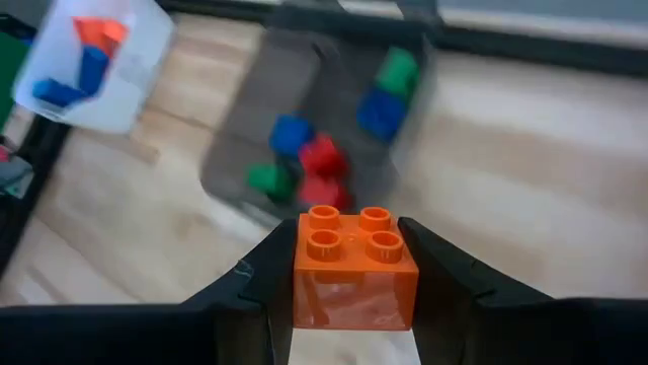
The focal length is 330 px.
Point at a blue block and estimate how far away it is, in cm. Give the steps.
Location: (294, 132)
Opposite edges: (283, 155), (299, 119)
Size in the image = sqrt((299 - 283)**2 + (155 - 119)**2) = 39 px
Actual size ~ 3.5 cm
Distance from the camera = focal length * actual size / size in the image = 330 * 3.5 / 39 = 29.6 cm
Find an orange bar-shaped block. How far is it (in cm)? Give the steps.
Location: (356, 270)
Opposite edges: (294, 266), (417, 269)
Size in the image = sqrt((417 - 294)**2 + (269 - 266)**2) = 123 px
Actual size ~ 3.2 cm
Distance from the camera = focal length * actual size / size in the image = 330 * 3.2 / 123 = 8.6 cm
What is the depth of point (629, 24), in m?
0.23
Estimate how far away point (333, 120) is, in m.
0.31
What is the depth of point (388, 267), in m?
0.08
